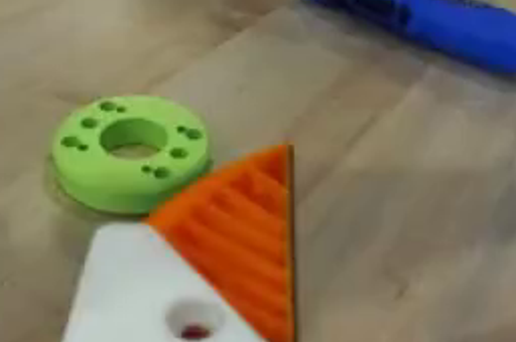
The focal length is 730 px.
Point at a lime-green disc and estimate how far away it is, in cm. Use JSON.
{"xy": [130, 143], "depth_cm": 43.8}
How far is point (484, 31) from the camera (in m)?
0.537
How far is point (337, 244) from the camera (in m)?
0.397
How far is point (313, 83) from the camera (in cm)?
52.3
